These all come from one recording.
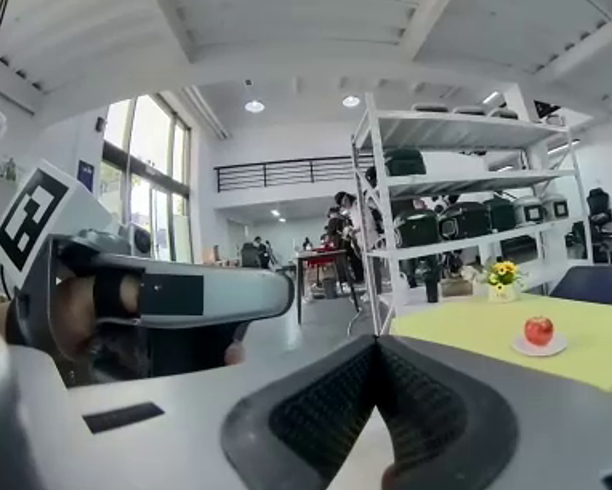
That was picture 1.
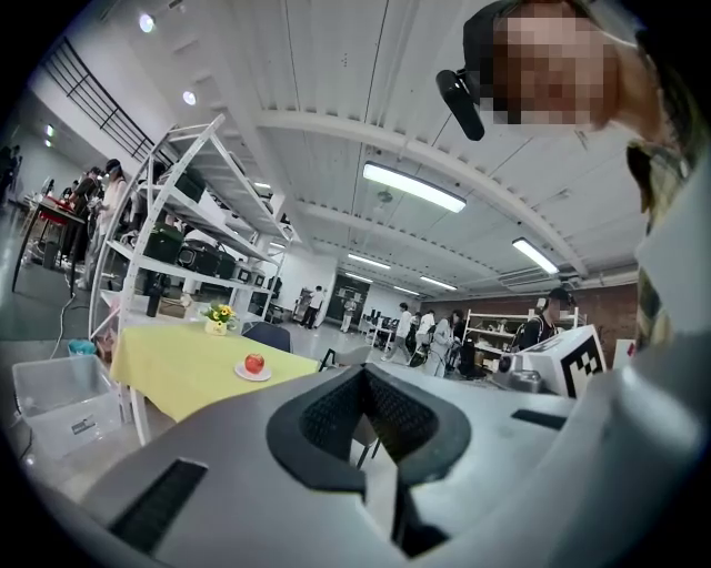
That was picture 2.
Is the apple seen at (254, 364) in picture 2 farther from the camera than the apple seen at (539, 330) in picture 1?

Yes

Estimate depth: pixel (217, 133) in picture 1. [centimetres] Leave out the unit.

746

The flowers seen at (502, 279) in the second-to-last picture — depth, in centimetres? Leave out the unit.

79

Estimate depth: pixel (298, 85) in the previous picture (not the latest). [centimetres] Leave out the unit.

559

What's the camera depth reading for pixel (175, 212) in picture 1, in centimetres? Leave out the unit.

622

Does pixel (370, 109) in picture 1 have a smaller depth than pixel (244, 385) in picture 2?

No

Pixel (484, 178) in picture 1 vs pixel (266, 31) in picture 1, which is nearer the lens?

pixel (484, 178) in picture 1

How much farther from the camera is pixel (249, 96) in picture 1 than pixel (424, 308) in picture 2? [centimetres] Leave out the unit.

80

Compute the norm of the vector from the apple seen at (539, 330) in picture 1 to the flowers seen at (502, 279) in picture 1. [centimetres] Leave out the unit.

44

